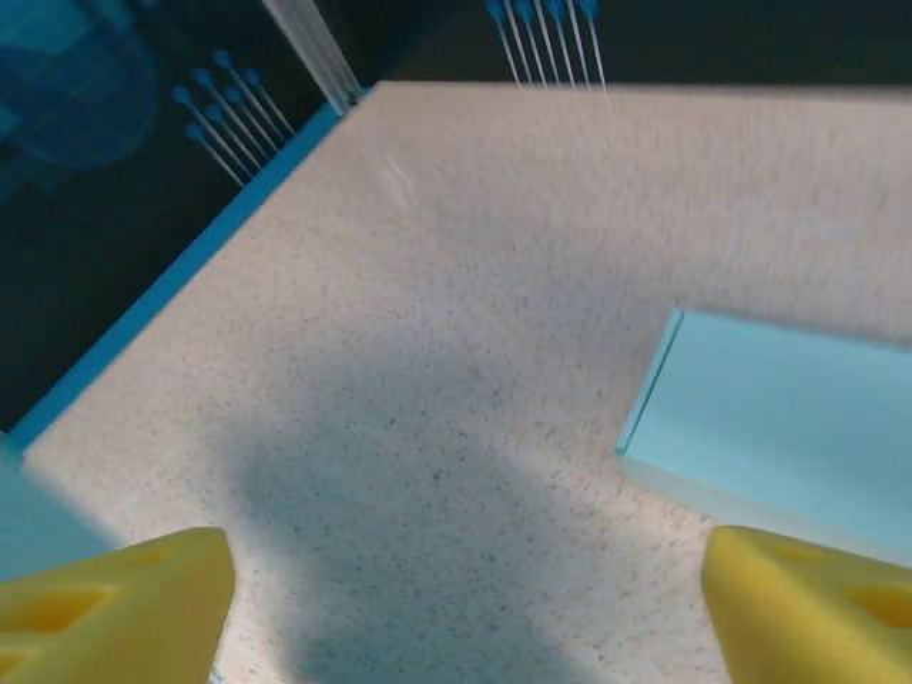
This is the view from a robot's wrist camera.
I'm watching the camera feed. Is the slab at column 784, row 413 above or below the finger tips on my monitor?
Above.
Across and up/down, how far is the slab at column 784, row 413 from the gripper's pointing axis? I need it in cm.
Right: 16.3 centimetres / down: 8.2 centimetres.
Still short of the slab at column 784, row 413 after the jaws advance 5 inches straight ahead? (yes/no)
Yes.
